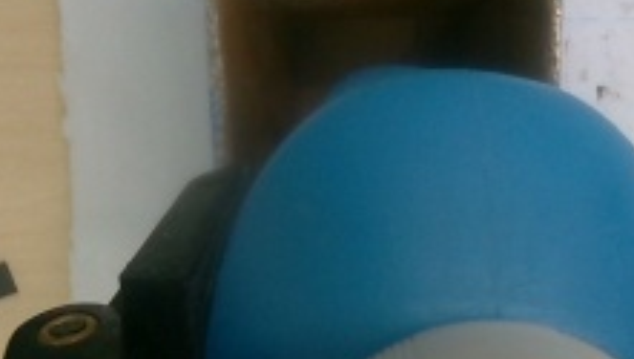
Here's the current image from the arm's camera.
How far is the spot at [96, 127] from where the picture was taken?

Approximately 0.368 m.

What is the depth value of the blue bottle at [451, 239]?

Roughly 0.069 m.

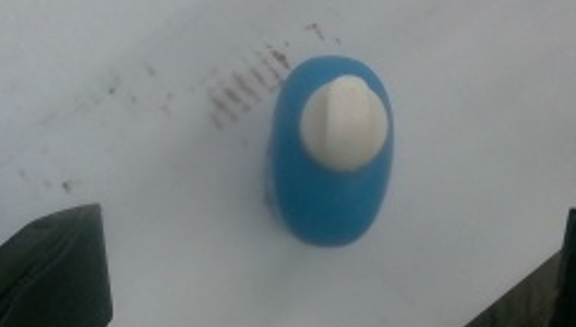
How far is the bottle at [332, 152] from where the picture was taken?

Approximately 0.193 m.

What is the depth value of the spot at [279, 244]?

Roughly 0.379 m.

